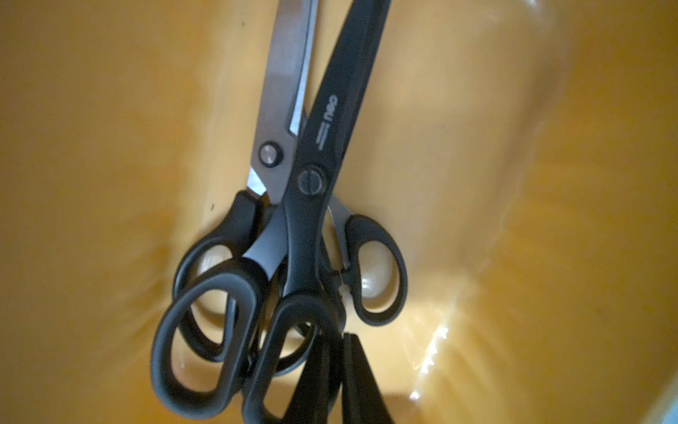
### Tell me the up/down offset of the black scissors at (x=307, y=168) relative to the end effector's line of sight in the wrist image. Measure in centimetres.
Up 6.7 centimeters

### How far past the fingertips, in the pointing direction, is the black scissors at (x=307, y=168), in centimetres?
0.7 centimeters

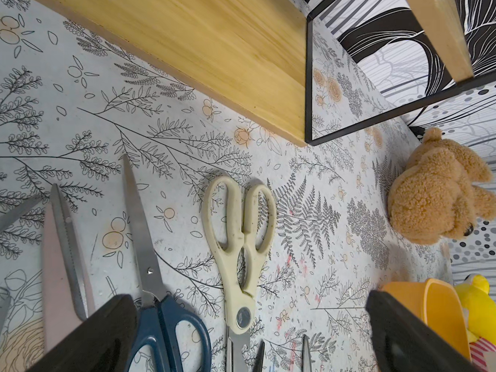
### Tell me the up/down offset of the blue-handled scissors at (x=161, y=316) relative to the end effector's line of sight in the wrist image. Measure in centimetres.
Down 7.7 centimeters

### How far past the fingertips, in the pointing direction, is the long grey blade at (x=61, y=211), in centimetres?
5.9 centimeters

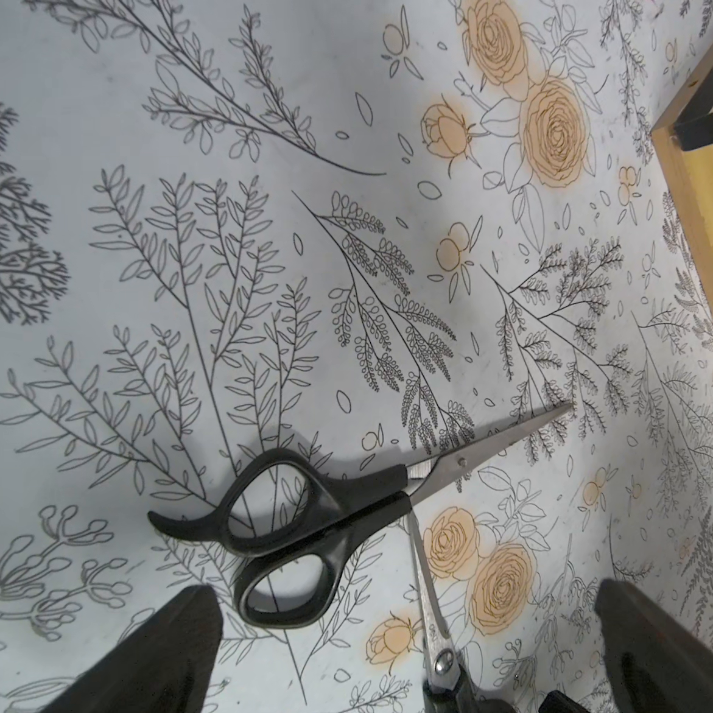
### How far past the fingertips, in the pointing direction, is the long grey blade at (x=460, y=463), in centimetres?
6.0 centimeters

